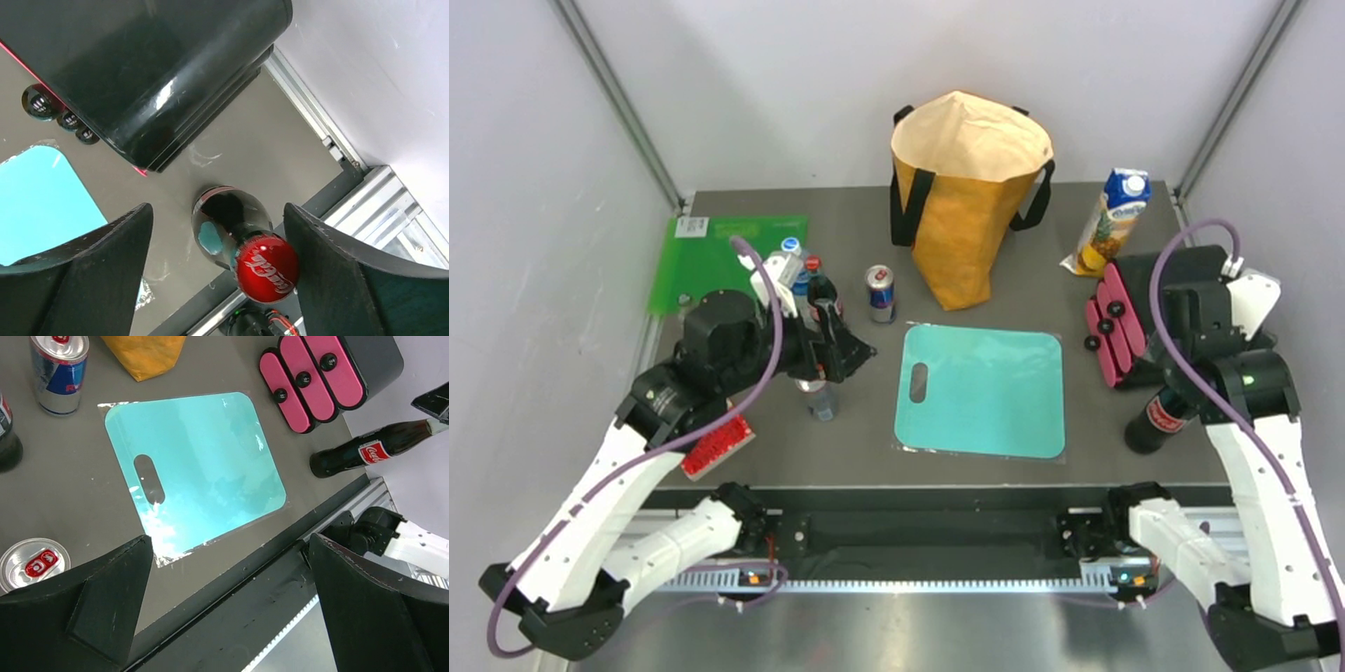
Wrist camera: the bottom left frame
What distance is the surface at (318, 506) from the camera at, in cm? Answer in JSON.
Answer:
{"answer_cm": 63.8}
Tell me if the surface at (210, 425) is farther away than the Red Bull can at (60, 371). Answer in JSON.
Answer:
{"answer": true}
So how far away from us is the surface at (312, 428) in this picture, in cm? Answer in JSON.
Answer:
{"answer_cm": 58.9}
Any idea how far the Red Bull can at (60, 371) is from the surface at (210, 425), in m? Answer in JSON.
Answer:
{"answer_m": 0.266}
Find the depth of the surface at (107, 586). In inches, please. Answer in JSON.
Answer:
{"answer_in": 3.8}
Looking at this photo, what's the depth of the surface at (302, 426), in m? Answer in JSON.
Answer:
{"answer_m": 0.591}
